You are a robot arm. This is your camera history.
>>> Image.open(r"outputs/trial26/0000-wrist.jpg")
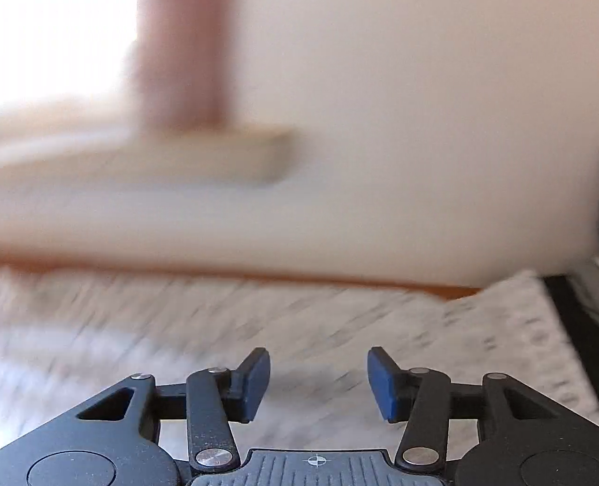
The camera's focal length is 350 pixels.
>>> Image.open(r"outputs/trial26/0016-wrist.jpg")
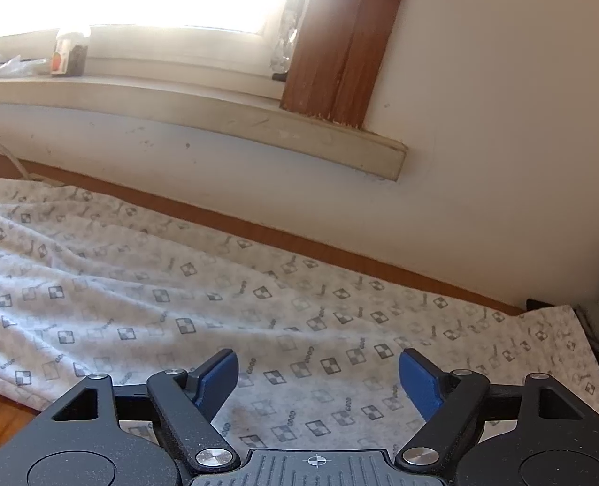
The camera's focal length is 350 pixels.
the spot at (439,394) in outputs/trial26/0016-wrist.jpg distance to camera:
9.1cm.
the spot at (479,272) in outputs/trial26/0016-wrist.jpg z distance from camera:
31.1cm.
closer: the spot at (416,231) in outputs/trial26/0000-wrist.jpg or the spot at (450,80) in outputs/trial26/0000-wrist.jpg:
The spot at (450,80) in outputs/trial26/0000-wrist.jpg.
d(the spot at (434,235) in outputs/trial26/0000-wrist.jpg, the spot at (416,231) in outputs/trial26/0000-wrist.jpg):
1.5cm.
